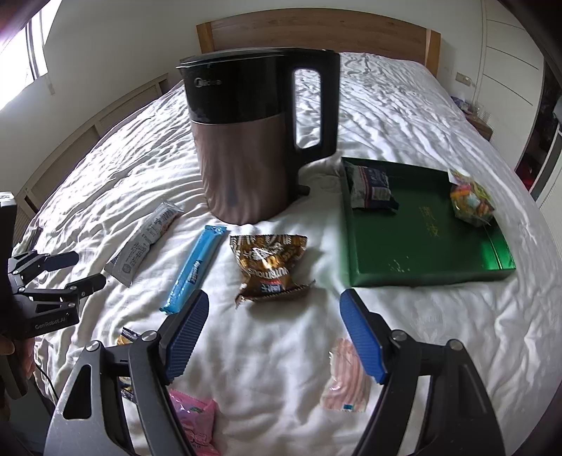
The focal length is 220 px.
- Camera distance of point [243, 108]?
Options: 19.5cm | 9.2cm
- 19.5cm
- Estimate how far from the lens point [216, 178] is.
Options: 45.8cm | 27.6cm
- 27.6cm
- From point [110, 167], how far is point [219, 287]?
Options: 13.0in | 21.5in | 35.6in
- 21.5in
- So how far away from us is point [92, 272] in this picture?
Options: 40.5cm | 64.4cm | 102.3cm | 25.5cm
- 25.5cm
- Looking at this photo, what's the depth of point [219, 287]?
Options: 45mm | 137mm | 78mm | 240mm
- 240mm
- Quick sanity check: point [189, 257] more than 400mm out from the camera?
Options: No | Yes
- No
